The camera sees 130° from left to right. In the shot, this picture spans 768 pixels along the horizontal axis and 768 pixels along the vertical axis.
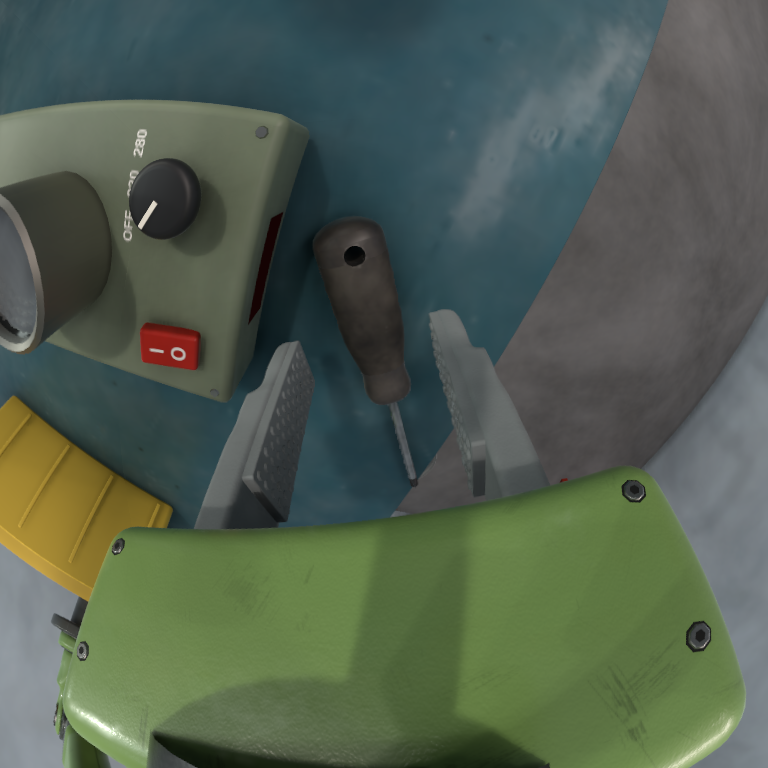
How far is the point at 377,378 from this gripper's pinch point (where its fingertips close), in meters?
0.035

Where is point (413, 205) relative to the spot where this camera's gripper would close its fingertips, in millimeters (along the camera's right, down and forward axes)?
(21, -66, 1)

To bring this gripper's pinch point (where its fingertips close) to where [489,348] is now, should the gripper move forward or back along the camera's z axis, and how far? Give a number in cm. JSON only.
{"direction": "forward", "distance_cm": 5.0}

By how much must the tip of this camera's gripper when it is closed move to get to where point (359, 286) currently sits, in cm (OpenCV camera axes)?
(-0.4, -2.2, -0.5)

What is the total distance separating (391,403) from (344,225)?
0.107m

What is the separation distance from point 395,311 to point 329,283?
0.033 meters

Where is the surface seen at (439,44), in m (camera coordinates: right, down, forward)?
(0.025, -0.154, 0.097)

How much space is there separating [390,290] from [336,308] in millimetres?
25

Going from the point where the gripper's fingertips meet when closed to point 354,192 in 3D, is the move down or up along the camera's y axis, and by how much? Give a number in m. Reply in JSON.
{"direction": "up", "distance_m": 0.071}

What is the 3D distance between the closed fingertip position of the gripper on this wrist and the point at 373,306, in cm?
1.5

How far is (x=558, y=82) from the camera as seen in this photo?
10.3 cm

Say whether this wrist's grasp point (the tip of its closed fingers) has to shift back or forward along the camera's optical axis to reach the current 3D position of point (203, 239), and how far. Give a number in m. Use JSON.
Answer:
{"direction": "back", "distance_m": 0.040}

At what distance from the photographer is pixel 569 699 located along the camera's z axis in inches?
0.83

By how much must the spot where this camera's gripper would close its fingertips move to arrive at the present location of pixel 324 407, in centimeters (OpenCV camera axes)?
(-3.2, 3.5, 7.4)

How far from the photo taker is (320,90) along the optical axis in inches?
4.35

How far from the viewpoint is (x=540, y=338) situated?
1054 mm

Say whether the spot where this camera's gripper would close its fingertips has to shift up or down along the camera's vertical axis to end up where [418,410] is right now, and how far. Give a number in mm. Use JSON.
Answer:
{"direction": "down", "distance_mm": 37}

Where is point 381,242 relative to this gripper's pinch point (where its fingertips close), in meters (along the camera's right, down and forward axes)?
(0.006, -0.039, -0.012)

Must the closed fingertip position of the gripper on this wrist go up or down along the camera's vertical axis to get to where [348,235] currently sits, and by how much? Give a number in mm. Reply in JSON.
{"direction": "up", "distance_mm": 40}

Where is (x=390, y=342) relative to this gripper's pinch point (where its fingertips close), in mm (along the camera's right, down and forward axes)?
(10, 0, 16)
